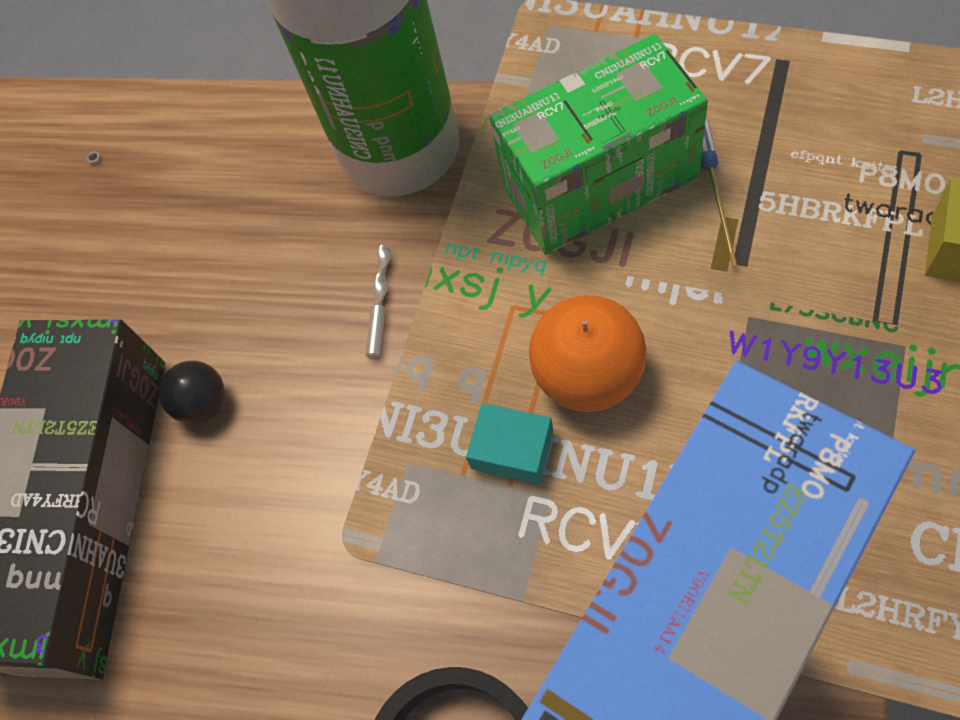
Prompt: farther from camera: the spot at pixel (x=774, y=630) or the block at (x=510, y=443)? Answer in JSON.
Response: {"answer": "block at (x=510, y=443)"}

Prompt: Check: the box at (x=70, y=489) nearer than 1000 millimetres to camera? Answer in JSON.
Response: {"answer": true}

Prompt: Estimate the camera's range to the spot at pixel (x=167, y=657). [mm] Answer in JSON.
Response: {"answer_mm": 585}

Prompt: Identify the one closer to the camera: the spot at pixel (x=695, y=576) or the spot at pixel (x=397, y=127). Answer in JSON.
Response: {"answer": "spot at pixel (x=695, y=576)"}

